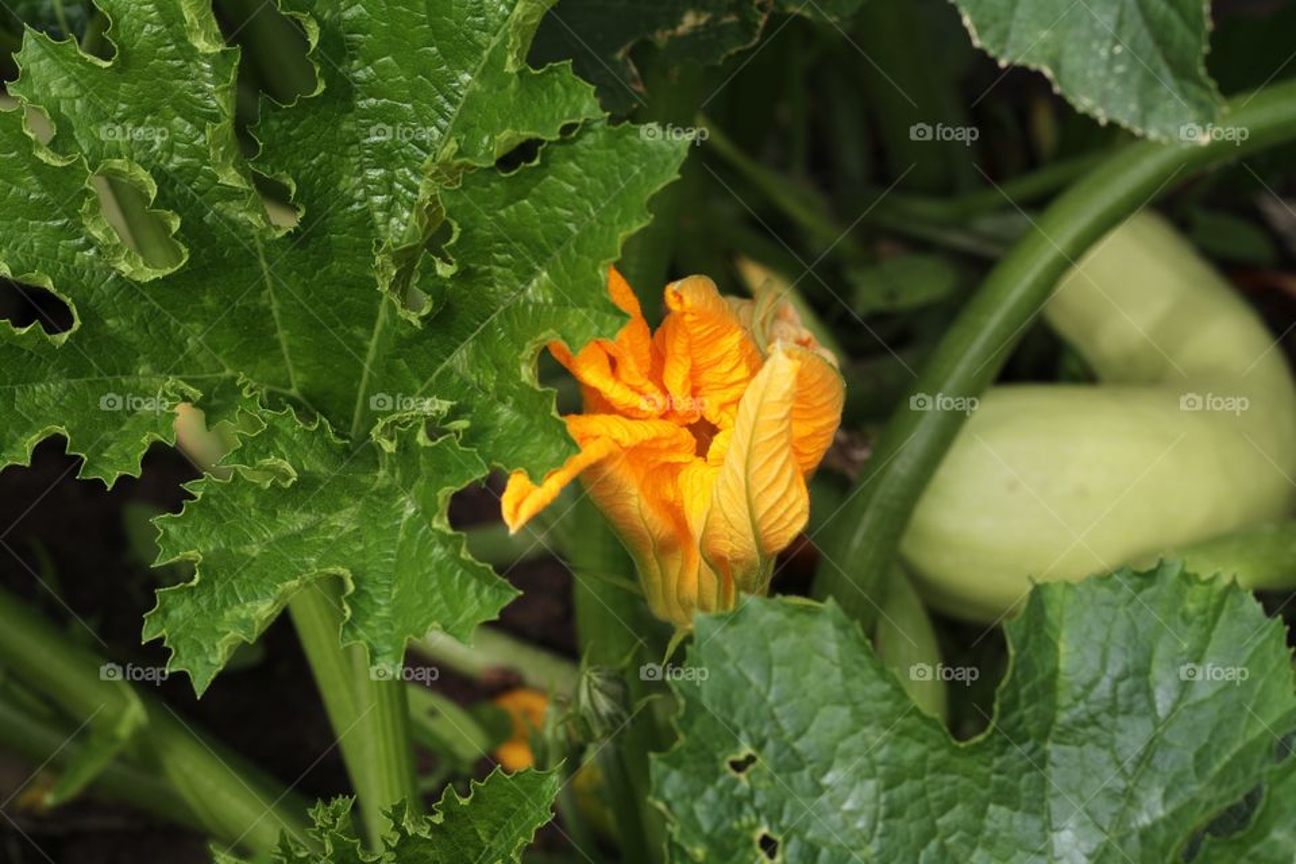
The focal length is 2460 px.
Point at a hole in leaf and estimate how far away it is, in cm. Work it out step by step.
Pixel: (138, 223)
Endpoints: (96, 174), (174, 266)
Apparent size = sqrt((174 - 96)^2 + (266 - 174)^2) = 121 px
Actual size ≈ 3.7 cm
Distance from the camera = focal length * actual size / apparent size = 2460 * 3.7 / 121 = 75.2 cm
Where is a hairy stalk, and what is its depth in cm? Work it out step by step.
Pixel: (358, 709)
Endpoints: (312, 585), (388, 830)
Apparent size = sqrt((388 - 312)^2 + (830 - 585)^2) = 257 px
Actual size ≈ 8.1 cm
Distance from the camera = focal length * actual size / apparent size = 2460 * 8.1 / 257 = 77.5 cm
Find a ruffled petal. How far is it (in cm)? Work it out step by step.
Pixel: (759, 478)
Endpoints: (740, 586), (783, 346)
Apparent size = sqrt((783 - 740)^2 + (586 - 346)^2) = 244 px
Actual size ≈ 6.7 cm
Distance from the camera = focal length * actual size / apparent size = 2460 * 6.7 / 244 = 67.5 cm
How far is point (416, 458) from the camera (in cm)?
68.1
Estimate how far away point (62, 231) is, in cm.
69.5
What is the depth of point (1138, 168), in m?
0.884
